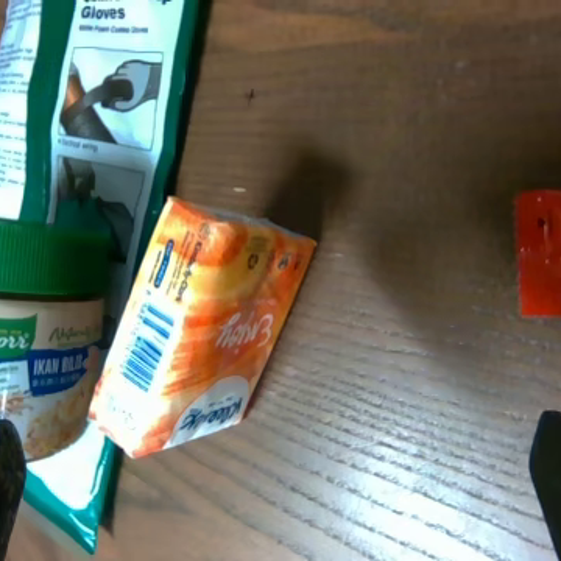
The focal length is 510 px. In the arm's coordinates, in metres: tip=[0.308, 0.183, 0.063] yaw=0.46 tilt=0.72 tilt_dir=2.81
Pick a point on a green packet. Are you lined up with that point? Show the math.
Green packet: pixel (88, 106)
Where the gripper would land if lowered vertically: (393, 401)
Error right in the picture ≈ -0.127 m
Error up in the picture ≈ 0.114 m
Picture right, in the arm's axes = (cos(yaw), sin(yaw)) = (cos(0.46), sin(0.46)) = (0.896, 0.444)
Picture up, in the arm's axes = (-sin(yaw), cos(yaw)) = (-0.444, 0.896)
Move = error right × picture right + error up × picture up = -0.127 × (0.896, 0.444) + 0.114 × (-0.444, 0.896) = (-0.164, 0.046) m
New position = tip + move = (0.308, 0.183) + (-0.164, 0.046) = (0.144, 0.229) m
Distance to move = √((-0.164)² + 0.046²) = 0.170 m
Lined up (within 0.02 m)? 0.170 ≥ 0.02, so no
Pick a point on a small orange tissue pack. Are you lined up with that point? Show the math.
Small orange tissue pack: pixel (226, 264)
Where the gripper would land if lowered vertically: (393, 401)
Error right in the picture ≈ -0.030 m
Error up in the picture ≈ 0.041 m
Picture right, in the arm's axes = (cos(yaw), sin(yaw)) = (cos(0.46), sin(0.46)) = (0.896, 0.444)
Picture up, in the arm's axes = (-sin(yaw), cos(yaw)) = (-0.444, 0.896)
Move = error right × picture right + error up × picture up = -0.030 × (0.896, 0.444) + 0.041 × (-0.444, 0.896) = (-0.045, 0.023) m
New position = tip + move = (0.308, 0.183) + (-0.045, 0.023) = (0.263, 0.206) m
Distance to move = √((-0.045)² + 0.023²) = 0.051 m
Lined up (within 0.02 m)? 0.051 ≥ 0.02, so no
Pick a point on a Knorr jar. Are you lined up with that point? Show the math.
Knorr jar: pixel (3, 360)
Where the gripper would land if lowered vertically: (393, 401)
Error right in the picture ≈ -0.113 m
Error up in the picture ≈ 0.010 m
Picture right, in the arm's axes = (cos(yaw), sin(yaw)) = (cos(0.46), sin(0.46)) = (0.896, 0.444)
Picture up, in the arm's axes = (-sin(yaw), cos(yaw)) = (-0.444, 0.896)
Move = error right × picture right + error up × picture up = -0.113 × (0.896, 0.444) + 0.010 × (-0.444, 0.896) = (-0.106, -0.041) m
New position = tip + move = (0.308, 0.183) + (-0.106, -0.041) = (0.202, 0.142) m
Distance to move = √((-0.106)² + (-0.041)²) = 0.114 m
Lined up (within 0.02 m)? 0.114 ≥ 0.02, so no
